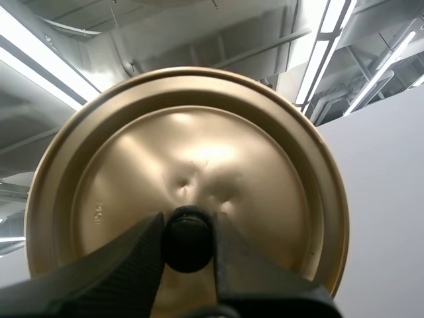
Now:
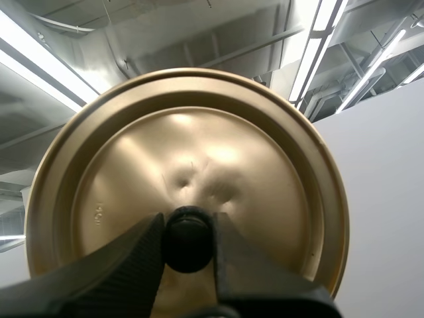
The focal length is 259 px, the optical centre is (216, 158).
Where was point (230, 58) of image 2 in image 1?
[236, 61]
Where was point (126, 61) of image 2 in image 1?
[132, 63]
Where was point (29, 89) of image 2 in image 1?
[36, 91]
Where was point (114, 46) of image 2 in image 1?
[121, 48]
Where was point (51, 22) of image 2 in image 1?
[59, 25]
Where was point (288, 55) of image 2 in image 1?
[295, 57]
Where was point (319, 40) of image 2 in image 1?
[327, 42]
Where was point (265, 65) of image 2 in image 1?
[272, 67]
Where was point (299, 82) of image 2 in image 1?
[306, 85]
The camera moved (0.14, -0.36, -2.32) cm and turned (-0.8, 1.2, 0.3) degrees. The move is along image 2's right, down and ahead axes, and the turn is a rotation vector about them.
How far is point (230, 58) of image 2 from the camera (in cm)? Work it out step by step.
Match in image 1: (236, 61)
Lens distortion: small
Corrected for the turn = (236, 61) rotated by (0.8, -1.2, -0.3) degrees = (230, 57)
Parallax in y = 57 - 58 = -1 px, too small to triangulate
Depth ≈ 228.9 cm
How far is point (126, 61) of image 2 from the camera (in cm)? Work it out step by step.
Match in image 1: (132, 63)
Lens distortion: small
Corrected for the turn = (132, 63) rotated by (0.8, -1.2, -0.3) degrees = (125, 59)
Parallax in y = 59 - 61 = -2 px, too small to triangulate
Depth ≈ 206.8 cm
